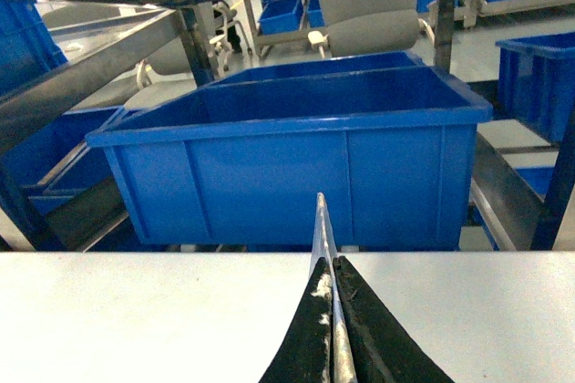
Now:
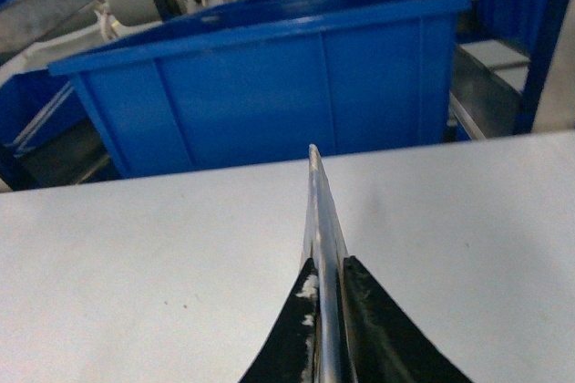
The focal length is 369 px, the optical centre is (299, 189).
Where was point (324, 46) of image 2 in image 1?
[348, 142]
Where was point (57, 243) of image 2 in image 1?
[69, 314]
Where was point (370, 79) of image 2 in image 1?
[390, 175]
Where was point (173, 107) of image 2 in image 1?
[197, 183]
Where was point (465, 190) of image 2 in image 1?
[482, 304]
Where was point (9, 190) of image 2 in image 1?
[31, 248]
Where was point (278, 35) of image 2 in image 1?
[304, 129]
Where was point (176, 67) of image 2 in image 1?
[204, 149]
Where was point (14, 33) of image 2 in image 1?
[59, 96]
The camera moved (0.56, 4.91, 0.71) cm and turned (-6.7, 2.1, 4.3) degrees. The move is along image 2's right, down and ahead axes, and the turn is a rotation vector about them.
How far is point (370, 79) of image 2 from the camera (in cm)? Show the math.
Match in image 1: (390, 175)
Lens distortion: small
Without the rotation = (390, 175) rotated by (6.7, -2.1, -4.3) degrees = (374, 125)
Disparity in y = 125 − 79 = 46 px
Pixels from centre = 125 − 189 = -64 px
Depth = (focal length × move down − pixels from centre × move ahead) / disparity = (369 × 4.91 − (-64) × 0.71) / 46 = (1811.79 − (-45.44)) / 46 = 1857.23 / 46 = 40.4 cm
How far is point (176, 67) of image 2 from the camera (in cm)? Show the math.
Match in image 1: (204, 149)
Lens distortion: small
Without the rotation = (204, 149) rotated by (6.7, -2.1, -4.3) degrees = (183, 112)
Disparity in y = 112 − 67 = 45 px
Pixels from centre = 112 − 189 = -77 px
Depth = (focal length × move down − pixels from centre × move ahead) / disparity = (369 × 4.91 − (-77) × 0.71) / 45 = (1811.79 − (-54.67)) / 45 = 1866.46 / 45 = 41.5 cm
